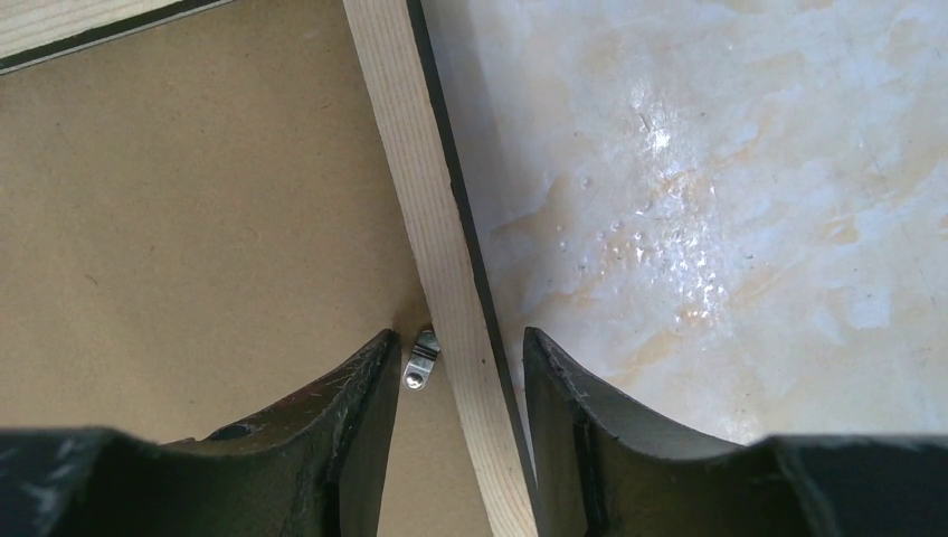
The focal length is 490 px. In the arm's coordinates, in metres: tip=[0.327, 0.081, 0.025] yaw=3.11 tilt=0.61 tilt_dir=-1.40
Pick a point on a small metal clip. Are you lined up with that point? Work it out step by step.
Small metal clip: at (426, 349)
Going straight down, the gripper lands at: (461, 338)
Gap right in the picture ≈ -0.012 m
Gap up in the picture ≈ -0.005 m
Picture right, in the arm's axes = (cos(yaw), sin(yaw)) = (cos(3.11), sin(3.11)) = (-1.000, 0.032)
Picture up, in the arm's axes = (-sin(yaw), cos(yaw)) = (-0.032, -1.000)
Move = gap right × picture right + gap up × picture up = -0.012 × (-1.000, 0.032) + (-0.005) × (-0.032, -1.000) = (0.012, 0.005) m
Goal = tip + move = (0.327, 0.081) + (0.012, 0.005) = (0.339, 0.086) m
Length of the move = √(0.012² + 0.005²) = 0.013 m
Lined up (within 0.02 m)? 0.013 < 0.02, so yes
